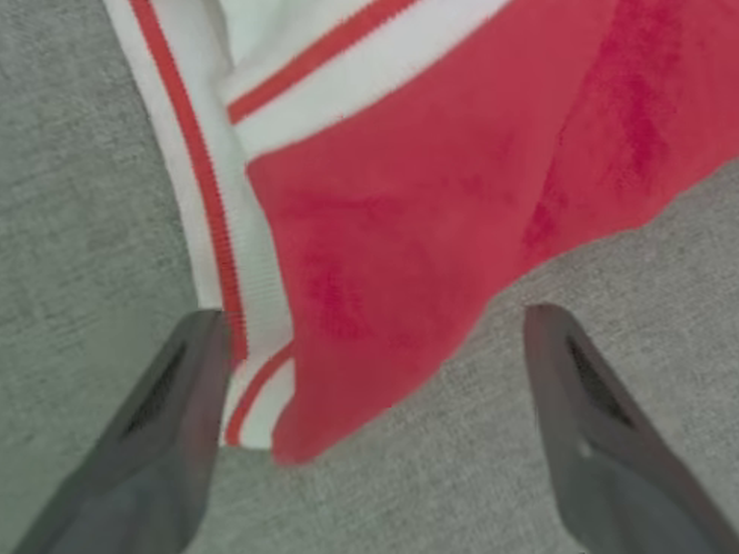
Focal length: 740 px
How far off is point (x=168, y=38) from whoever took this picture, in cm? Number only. 15.0
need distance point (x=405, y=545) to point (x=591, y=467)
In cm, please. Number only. 10.1
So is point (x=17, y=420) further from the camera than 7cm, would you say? Yes
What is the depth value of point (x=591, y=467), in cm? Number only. 8.2
